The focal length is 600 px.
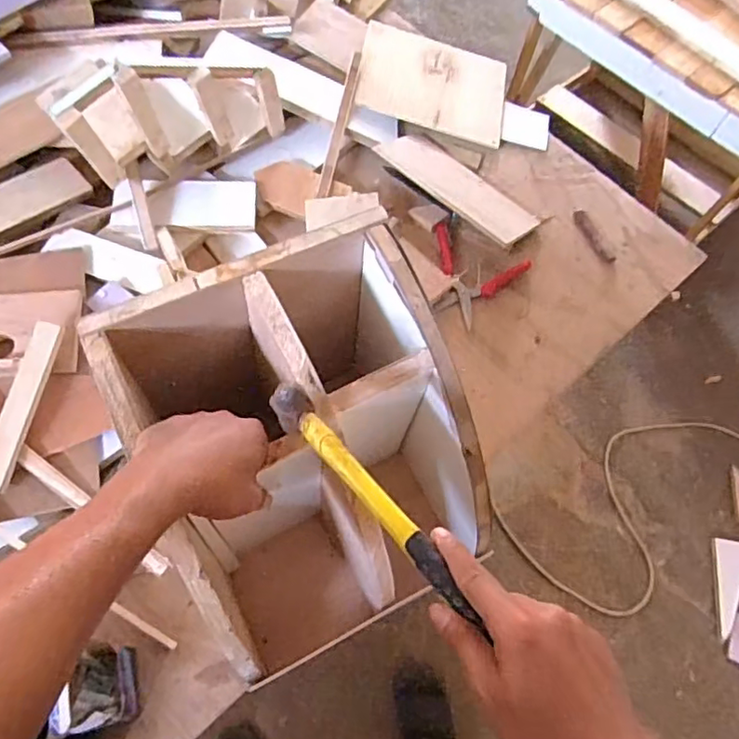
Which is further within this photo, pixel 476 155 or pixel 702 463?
pixel 702 463

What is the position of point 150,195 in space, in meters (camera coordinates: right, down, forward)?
(-0.320, -0.253, 0.882)

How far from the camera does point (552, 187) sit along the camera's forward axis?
1.025 meters

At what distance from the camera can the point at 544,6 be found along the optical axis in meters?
1.582

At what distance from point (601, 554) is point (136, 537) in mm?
1410

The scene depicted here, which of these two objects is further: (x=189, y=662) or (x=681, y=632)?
(x=681, y=632)

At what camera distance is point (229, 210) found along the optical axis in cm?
91.9

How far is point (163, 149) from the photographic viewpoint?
80.8cm

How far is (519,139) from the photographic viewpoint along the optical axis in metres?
1.061

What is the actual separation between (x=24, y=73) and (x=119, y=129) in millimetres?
230

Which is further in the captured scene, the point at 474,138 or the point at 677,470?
the point at 677,470

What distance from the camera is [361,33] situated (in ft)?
3.620

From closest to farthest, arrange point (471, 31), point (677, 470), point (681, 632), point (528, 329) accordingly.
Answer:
point (528, 329) < point (681, 632) < point (677, 470) < point (471, 31)

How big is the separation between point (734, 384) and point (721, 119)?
769 mm

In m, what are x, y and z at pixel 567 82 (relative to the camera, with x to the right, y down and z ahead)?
(0.706, -1.026, 2.160)

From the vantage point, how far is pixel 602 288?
932mm

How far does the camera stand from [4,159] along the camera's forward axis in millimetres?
859

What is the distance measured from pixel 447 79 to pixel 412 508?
0.772m

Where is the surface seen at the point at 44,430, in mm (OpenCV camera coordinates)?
(-379, 71, 705)

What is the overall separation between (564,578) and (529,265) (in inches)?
37.24

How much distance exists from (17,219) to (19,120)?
0.504 ft

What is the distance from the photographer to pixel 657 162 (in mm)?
1602

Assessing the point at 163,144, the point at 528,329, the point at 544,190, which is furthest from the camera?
the point at 544,190
